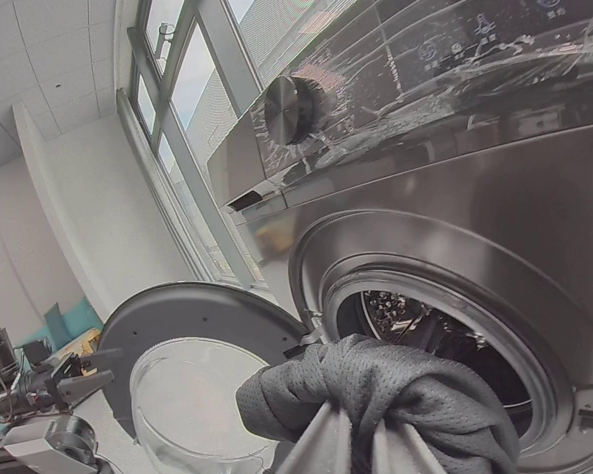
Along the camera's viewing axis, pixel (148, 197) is 341.5 cm out.
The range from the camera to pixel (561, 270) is 11.7 cm.
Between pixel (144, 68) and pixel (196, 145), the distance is 90.3 cm.
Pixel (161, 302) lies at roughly 42.5 cm from the camera.
